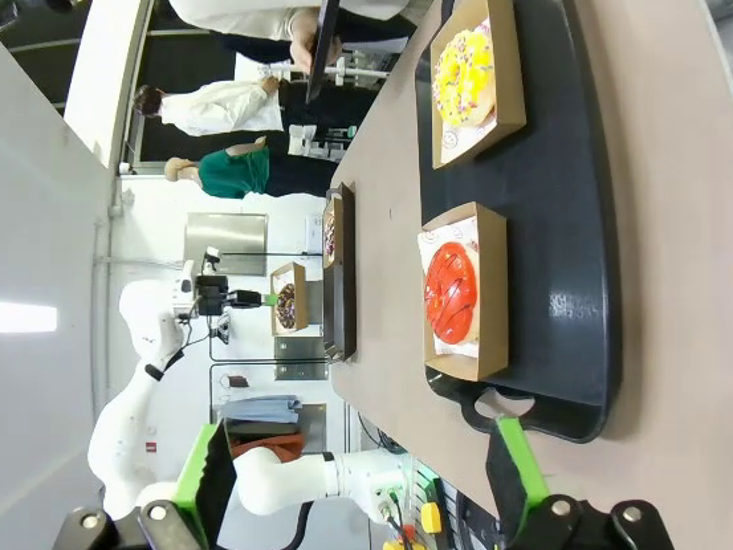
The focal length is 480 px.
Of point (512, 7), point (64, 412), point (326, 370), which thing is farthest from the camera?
point (326, 370)

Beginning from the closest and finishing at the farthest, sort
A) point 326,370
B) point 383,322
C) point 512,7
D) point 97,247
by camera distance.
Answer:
point 512,7, point 383,322, point 97,247, point 326,370

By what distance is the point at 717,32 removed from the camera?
0.172 metres

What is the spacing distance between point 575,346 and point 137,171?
14.974 feet

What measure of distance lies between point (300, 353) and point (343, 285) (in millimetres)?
3415

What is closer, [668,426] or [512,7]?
[668,426]

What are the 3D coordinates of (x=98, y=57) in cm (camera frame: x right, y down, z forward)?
(-237.6, -198.2, 355.1)

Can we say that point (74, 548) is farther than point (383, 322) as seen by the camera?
No

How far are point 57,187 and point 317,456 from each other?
9.451ft

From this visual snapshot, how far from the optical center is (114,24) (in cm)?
359.2

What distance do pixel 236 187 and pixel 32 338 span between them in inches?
64.24

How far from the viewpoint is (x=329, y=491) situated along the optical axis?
3.378ft

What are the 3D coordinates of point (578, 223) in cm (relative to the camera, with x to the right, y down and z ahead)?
(13.9, -3.5, 29.4)

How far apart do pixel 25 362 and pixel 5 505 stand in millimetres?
890

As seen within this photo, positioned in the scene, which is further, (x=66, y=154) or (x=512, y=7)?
(x=66, y=154)

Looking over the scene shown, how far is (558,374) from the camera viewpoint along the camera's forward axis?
0.311 metres

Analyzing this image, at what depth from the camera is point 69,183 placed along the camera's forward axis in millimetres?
3040

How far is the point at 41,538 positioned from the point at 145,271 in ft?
8.063

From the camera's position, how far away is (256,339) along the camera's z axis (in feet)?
13.857

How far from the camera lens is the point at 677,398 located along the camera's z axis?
209 millimetres

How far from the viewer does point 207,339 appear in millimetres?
4125

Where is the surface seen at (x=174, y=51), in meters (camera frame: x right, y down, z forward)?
(-1.754, -2.090, 3.880)

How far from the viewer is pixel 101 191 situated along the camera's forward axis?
3.672 metres
